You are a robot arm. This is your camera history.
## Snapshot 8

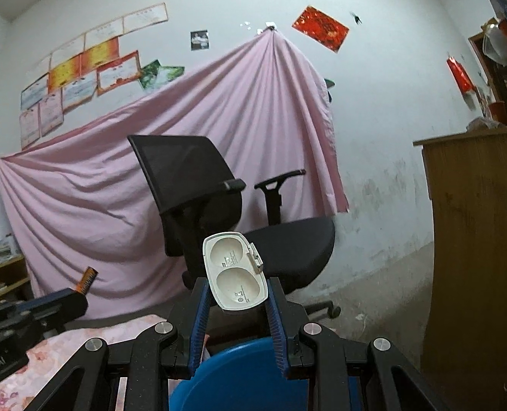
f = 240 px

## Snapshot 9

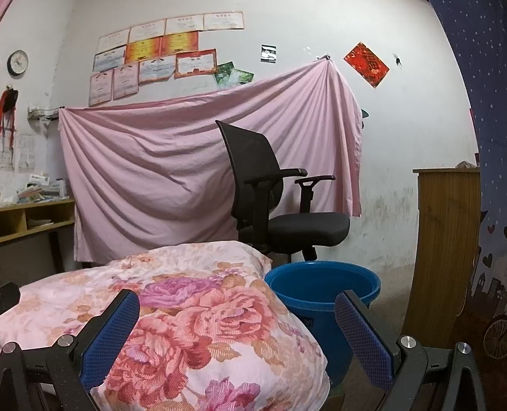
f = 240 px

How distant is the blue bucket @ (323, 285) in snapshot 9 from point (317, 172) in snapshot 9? 931 mm
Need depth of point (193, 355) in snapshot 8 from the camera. 65 mm
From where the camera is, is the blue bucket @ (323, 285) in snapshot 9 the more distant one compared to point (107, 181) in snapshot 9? No
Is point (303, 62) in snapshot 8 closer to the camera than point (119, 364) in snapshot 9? No
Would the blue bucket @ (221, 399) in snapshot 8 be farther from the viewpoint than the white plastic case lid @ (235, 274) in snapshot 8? Yes
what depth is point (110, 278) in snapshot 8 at 962 mm
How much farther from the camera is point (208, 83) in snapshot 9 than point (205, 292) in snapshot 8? 1233 mm
